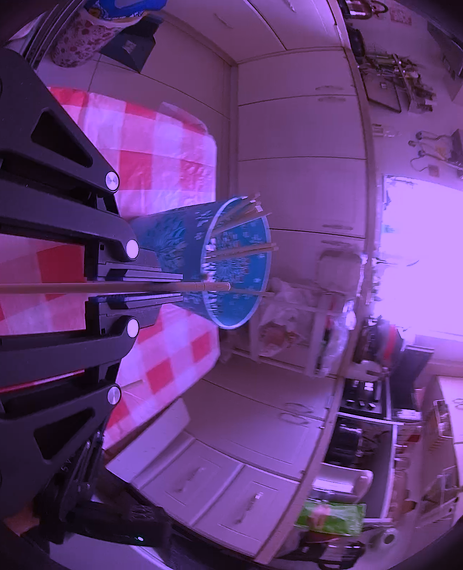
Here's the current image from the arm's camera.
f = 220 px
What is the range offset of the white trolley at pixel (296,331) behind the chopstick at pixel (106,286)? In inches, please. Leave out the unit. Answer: 29.0
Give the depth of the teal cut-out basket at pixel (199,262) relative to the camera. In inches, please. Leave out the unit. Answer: 6.4
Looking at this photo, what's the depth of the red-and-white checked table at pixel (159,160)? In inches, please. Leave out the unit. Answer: 10.7
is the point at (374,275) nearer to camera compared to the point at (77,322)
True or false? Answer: False
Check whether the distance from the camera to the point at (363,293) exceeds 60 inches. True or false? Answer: False
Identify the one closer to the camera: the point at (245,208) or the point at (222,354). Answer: point at (245,208)
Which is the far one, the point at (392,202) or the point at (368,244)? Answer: point at (392,202)
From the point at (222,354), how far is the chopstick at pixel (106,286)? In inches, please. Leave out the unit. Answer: 41.8
